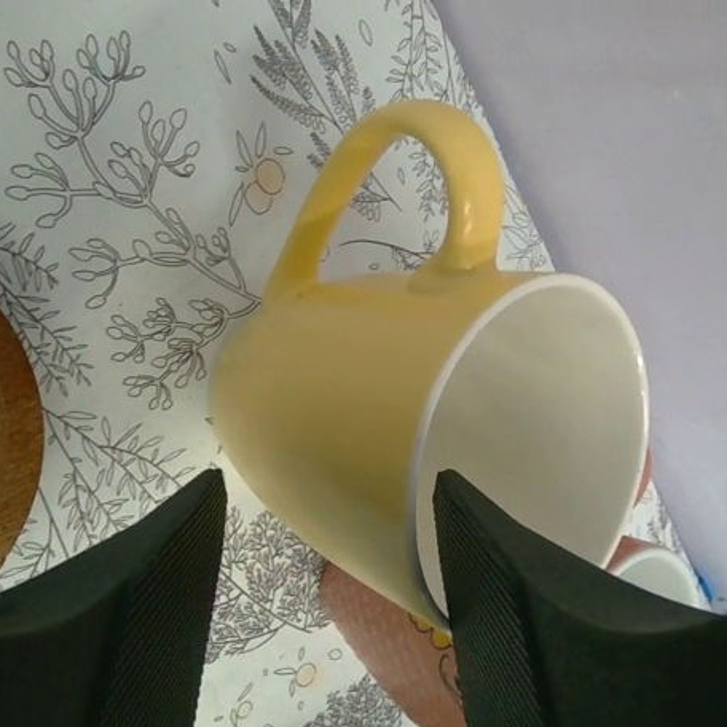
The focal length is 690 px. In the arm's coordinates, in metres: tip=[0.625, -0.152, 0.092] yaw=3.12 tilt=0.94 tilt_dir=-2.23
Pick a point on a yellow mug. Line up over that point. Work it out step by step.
Yellow mug: pixel (365, 400)
Where the gripper would land: (329, 475)
Gap right in the picture ≈ -0.002 m
Gap up in the picture ≈ 0.019 m
Picture right, in the arm's axes = (cos(yaw), sin(yaw)) = (cos(3.12), sin(3.12)) = (-1.000, 0.022)
Picture up, in the arm's axes = (-sin(yaw), cos(yaw)) = (-0.022, -1.000)
Move = gap right · picture right + gap up · picture up = -0.002 · (-1.000, 0.022) + 0.019 · (-0.022, -1.000) = (0.002, -0.019) m
Target = tip + move = (0.625, -0.152) + (0.002, -0.019) = (0.627, -0.171) m
Distance to move = √(0.002² + (-0.019)²) = 0.019 m
Lined up before the move (within 0.02 m)? 0.019 < 0.02, so yes
